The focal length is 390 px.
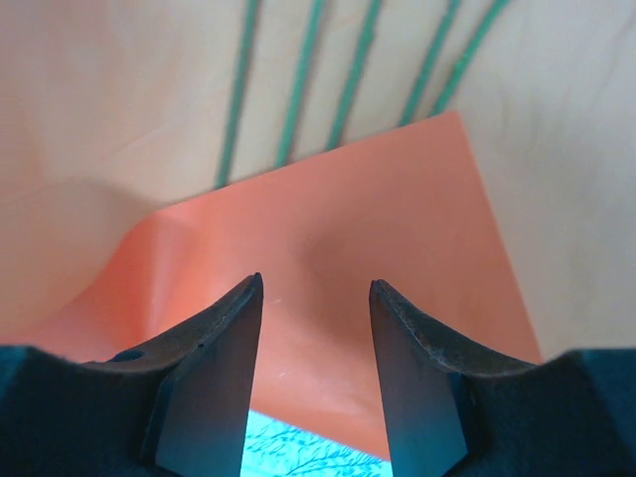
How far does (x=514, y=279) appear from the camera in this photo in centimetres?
18.7

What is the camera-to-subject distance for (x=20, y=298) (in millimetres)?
200

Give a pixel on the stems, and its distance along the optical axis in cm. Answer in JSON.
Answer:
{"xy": [298, 89], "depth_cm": 18.4}

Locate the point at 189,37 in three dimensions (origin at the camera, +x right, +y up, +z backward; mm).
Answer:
(-63, 96, -186)

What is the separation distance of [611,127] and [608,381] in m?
0.194

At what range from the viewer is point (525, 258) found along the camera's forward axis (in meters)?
0.186

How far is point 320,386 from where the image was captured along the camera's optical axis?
0.196 m

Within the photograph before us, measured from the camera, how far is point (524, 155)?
0.597 feet

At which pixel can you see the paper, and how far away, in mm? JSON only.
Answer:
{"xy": [338, 229], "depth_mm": 188}

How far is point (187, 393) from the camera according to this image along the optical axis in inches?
2.60

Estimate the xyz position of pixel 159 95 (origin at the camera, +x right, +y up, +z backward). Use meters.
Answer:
(-0.078, 0.069, -0.189)

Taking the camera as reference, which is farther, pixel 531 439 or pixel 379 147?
pixel 379 147

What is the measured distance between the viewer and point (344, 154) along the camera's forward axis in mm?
186

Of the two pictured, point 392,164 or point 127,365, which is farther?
point 392,164

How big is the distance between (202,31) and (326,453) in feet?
0.716

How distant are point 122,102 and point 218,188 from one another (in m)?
0.063

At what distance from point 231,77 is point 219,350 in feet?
0.472

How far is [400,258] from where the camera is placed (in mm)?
188

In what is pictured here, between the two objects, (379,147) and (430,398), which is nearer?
(430,398)
